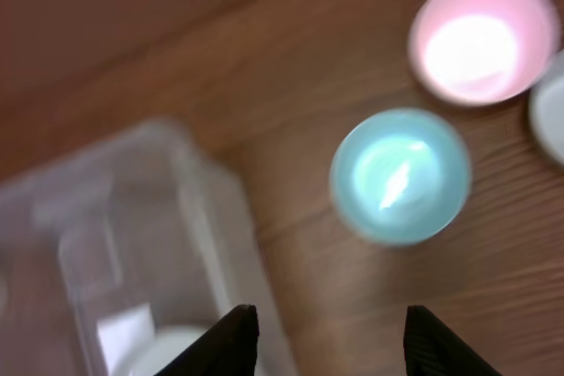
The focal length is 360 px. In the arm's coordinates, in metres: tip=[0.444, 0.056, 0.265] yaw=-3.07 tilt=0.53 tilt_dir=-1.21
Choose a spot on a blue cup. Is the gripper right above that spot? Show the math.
Blue cup: at (401, 166)
Spot straight below the gripper: (370, 250)
Gap right in the image ≈ 0.032 m
Gap up in the image ≈ 0.086 m
Image right, in the arm's axes = (cos(yaw), sin(yaw)) = (cos(-3.07), sin(-3.07)) = (-0.997, -0.072)
Image up, in the arm's axes = (-sin(yaw), cos(yaw)) = (0.072, -0.997)
Move = gap right × image right + gap up × image up = 0.032 × (-0.997, -0.072) + 0.086 × (0.072, -0.997) = (-0.026, -0.088) m
Goal = tip + move = (0.444, 0.056) + (-0.026, -0.088) = (0.418, -0.032) m
Distance to move = √((-0.026)² + (-0.088)²) = 0.092 m
Lined up (within 0.02 m)? 0.092 ≥ 0.02, so no
